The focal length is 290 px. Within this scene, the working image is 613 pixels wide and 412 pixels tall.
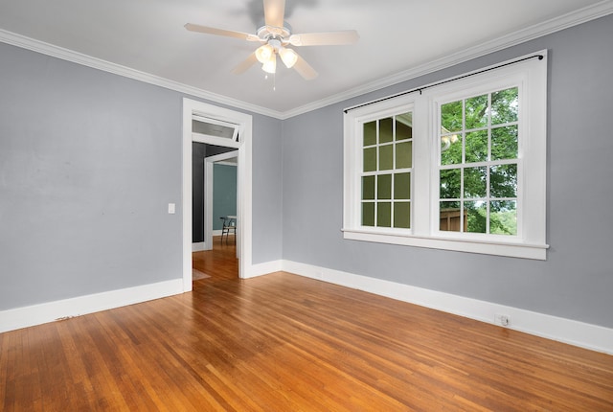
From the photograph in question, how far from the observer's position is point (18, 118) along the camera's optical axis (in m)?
2.85

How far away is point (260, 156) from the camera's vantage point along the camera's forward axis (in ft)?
16.2

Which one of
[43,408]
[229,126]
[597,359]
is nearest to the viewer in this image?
[43,408]

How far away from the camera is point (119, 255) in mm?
3447

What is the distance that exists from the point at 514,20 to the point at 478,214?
1842mm

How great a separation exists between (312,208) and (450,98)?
248cm

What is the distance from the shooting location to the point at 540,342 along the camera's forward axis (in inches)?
99.3

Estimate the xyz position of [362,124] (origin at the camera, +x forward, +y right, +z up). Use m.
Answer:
(4.23, 0.82, 1.21)

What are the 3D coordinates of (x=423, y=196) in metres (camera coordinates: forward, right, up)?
(3.45, 1.41, 0.11)

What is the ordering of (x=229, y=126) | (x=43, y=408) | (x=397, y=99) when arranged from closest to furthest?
(x=43, y=408)
(x=397, y=99)
(x=229, y=126)

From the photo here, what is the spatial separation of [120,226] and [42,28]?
6.79ft

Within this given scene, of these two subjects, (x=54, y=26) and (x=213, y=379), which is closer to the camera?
(x=213, y=379)

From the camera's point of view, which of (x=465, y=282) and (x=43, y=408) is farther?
(x=465, y=282)

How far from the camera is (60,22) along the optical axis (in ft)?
8.52

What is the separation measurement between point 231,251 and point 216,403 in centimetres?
570

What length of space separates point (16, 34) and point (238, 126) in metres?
2.62

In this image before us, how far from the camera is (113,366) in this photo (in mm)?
2170

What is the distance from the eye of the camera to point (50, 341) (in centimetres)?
256

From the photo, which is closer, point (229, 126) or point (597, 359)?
point (597, 359)

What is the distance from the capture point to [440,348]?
7.95ft

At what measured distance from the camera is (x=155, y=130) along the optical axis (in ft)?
12.3

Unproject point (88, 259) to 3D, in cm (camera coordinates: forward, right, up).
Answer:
(323, -245, -60)

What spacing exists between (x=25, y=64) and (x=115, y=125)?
0.90 metres
